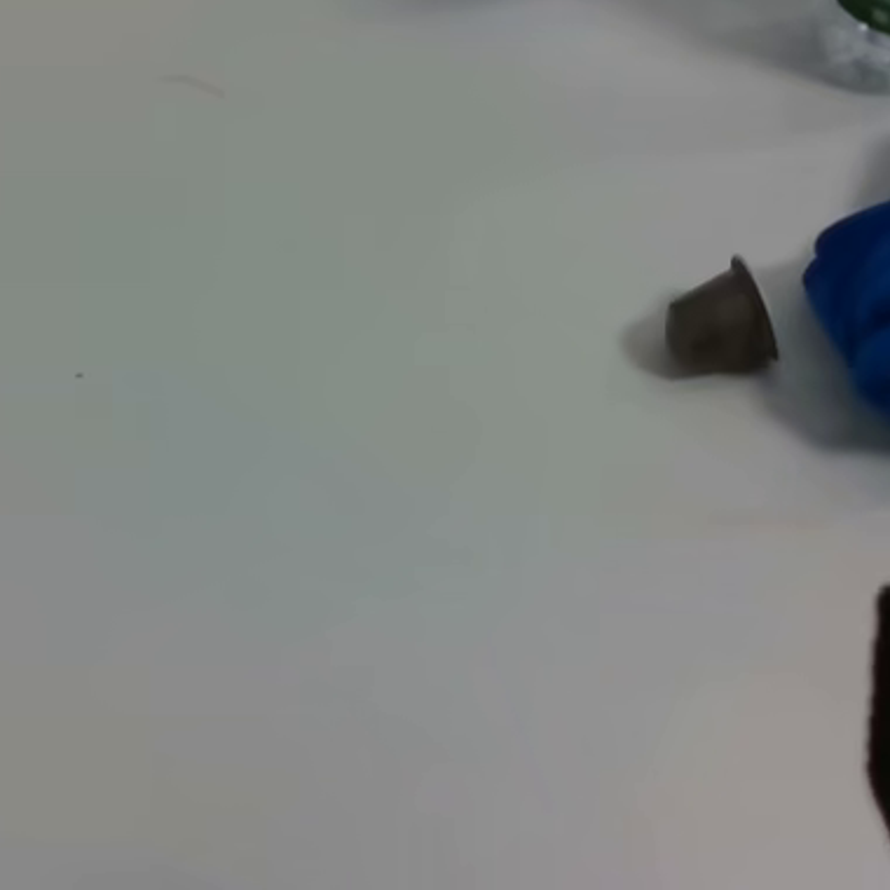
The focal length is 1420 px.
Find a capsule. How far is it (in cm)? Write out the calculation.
Pixel: (717, 319)
Edges: (665, 346), (763, 307)
Apparent size = √((763 − 665)² + (346 − 307)²) = 105 px
Actual size ≈ 3.2 cm
Depth = focal length × actual size ÷ apparent size = 1420 × 3.2 ÷ 105 = 43.3 cm
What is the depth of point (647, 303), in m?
0.469
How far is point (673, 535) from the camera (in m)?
0.412
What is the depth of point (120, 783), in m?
0.370
